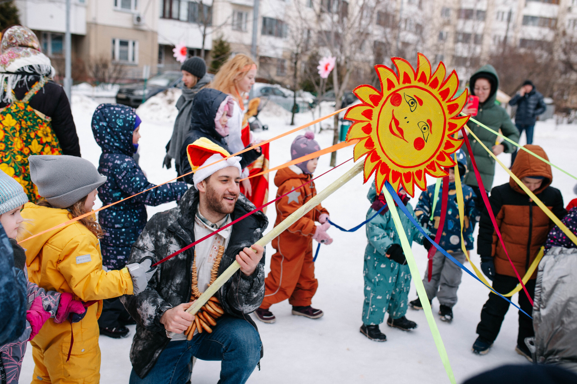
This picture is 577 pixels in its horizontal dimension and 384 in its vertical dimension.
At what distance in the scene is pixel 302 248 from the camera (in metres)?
3.40

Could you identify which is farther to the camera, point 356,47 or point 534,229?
point 356,47

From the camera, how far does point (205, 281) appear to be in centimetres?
221

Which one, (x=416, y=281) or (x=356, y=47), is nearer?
(x=416, y=281)

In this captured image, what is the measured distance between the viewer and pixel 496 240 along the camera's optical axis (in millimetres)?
3104

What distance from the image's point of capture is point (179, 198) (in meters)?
2.95

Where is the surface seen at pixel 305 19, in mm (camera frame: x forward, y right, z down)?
(10719, 430, -4375)

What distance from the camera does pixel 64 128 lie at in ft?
10.6

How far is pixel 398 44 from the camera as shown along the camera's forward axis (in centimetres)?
1336

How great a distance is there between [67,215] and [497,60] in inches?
978

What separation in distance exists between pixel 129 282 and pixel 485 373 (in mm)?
1572

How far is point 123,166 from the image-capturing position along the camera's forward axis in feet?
9.25

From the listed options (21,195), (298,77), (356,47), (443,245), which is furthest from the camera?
(298,77)

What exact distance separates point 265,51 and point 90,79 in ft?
29.2

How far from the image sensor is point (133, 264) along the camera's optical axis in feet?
6.62

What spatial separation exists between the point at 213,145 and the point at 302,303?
1.76m

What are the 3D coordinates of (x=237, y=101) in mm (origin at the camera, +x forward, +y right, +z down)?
(3812, -455, -819)

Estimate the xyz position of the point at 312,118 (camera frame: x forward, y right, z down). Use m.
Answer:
(15.71, 0.87, -2.73)

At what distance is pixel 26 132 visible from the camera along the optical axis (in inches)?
120

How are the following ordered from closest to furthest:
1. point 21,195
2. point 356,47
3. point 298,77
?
point 21,195, point 356,47, point 298,77

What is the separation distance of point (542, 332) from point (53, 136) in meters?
3.69

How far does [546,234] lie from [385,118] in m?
2.06
